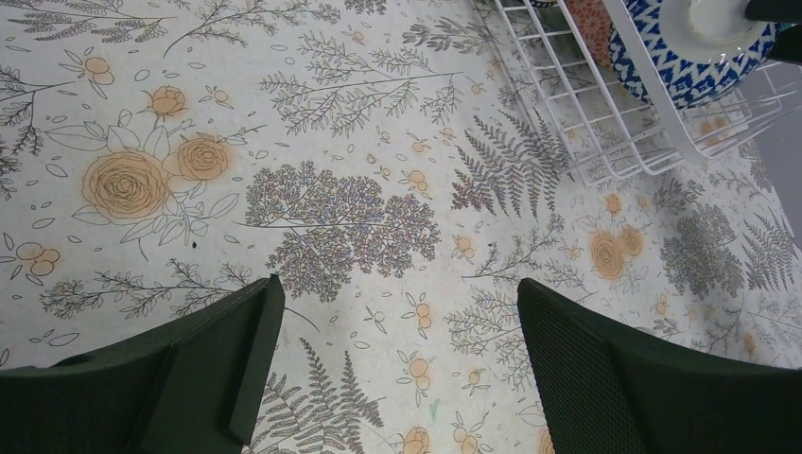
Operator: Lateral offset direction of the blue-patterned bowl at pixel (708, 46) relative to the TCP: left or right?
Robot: Right
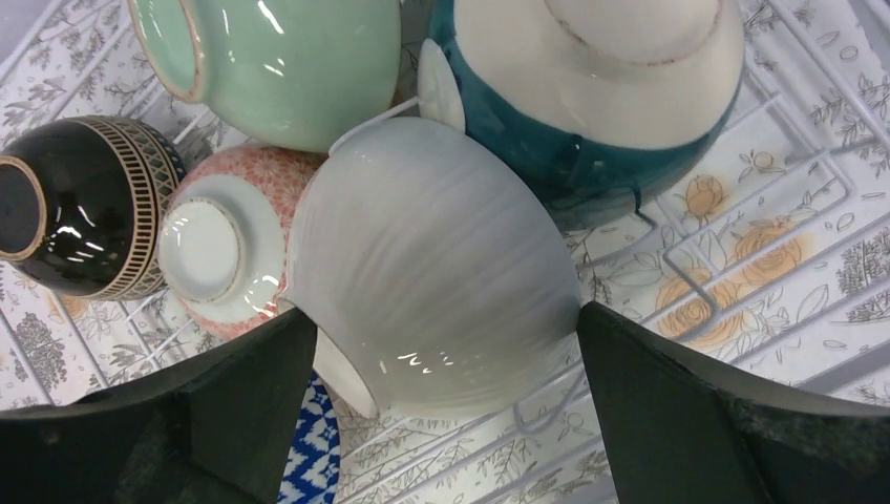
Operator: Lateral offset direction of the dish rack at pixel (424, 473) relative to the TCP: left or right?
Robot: Left
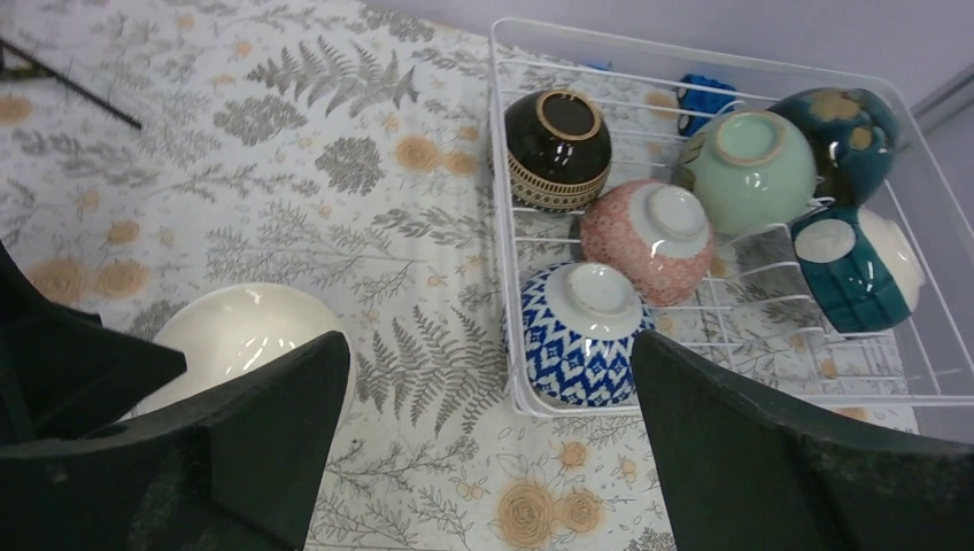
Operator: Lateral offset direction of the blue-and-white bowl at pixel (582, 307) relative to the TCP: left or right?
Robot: Right
